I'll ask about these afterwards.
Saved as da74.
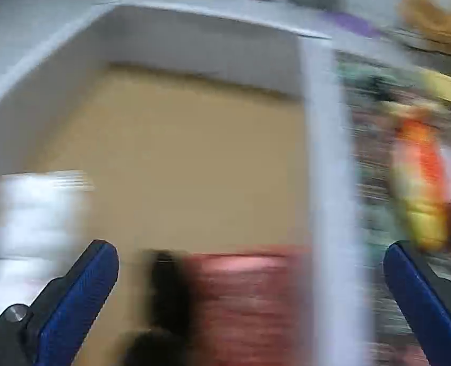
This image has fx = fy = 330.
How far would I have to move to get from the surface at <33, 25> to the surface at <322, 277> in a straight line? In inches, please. 93.9
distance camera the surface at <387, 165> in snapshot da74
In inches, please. 15.2
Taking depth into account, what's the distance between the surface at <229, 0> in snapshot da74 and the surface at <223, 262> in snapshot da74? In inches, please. 102.0
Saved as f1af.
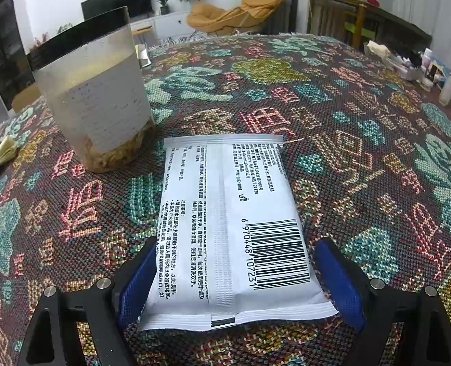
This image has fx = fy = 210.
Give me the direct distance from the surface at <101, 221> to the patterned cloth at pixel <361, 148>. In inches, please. 8.8
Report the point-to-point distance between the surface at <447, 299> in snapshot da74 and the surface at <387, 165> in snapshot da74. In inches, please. 13.9
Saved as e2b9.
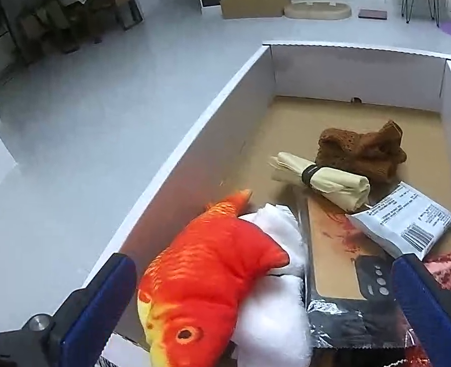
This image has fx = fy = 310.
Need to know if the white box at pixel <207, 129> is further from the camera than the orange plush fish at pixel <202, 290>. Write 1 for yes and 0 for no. 1
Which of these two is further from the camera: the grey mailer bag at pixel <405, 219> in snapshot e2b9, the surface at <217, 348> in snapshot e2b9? grey mailer bag at pixel <405, 219> in snapshot e2b9
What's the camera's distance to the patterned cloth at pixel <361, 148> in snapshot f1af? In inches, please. 6.4
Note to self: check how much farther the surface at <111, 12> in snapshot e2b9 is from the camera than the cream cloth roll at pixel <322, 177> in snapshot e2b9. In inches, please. 123.5
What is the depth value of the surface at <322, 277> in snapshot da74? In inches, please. 6.8
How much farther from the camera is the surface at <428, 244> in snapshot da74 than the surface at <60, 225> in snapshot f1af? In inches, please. 6.1
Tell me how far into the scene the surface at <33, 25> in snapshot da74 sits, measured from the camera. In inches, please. 69.7
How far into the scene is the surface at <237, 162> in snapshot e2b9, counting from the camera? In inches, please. 16.3
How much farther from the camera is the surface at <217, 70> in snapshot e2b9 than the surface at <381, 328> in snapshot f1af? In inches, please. 77.9
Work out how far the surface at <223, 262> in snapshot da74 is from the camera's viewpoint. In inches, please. 8.6
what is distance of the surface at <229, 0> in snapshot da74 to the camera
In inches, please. 91.5
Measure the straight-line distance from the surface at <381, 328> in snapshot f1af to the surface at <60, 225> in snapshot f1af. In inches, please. 8.1
